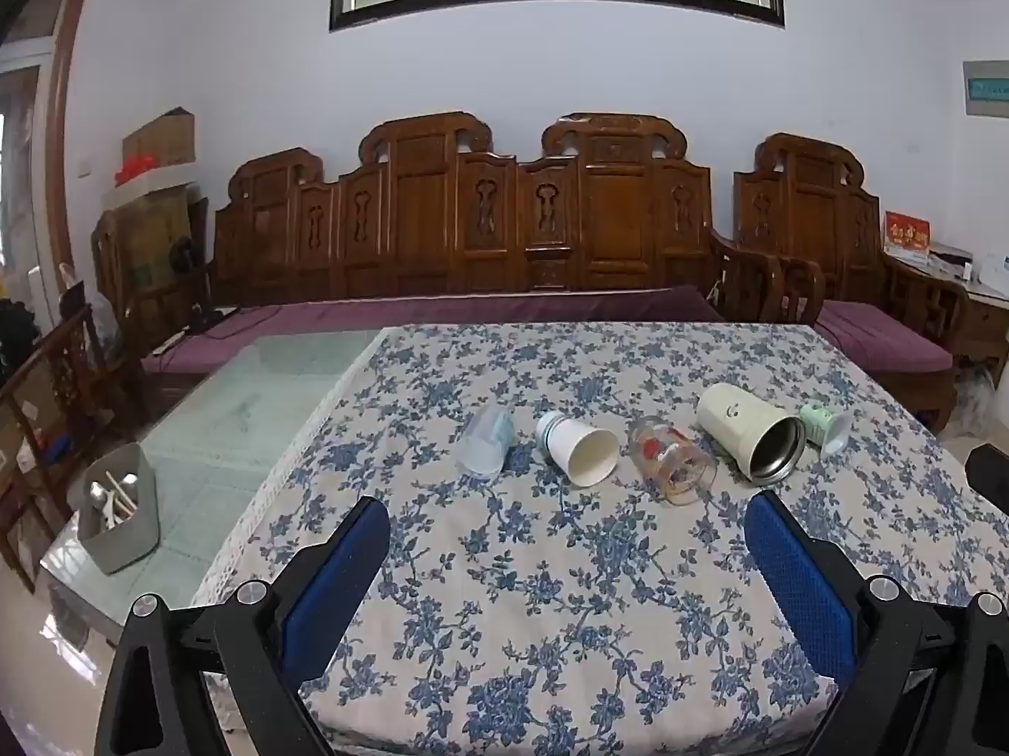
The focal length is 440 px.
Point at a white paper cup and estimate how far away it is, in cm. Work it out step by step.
Location: (587, 454)
Edges: (536, 435), (614, 467)
Apparent size = √((614 − 536)² + (467 − 435)²) = 84 px
Actual size ≈ 9.8 cm
Depth = focal length × actual size / apparent size = 440 × 9.8 / 84 = 51.3 cm
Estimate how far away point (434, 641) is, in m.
0.304
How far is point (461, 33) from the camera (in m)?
1.254
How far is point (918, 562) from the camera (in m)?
0.334
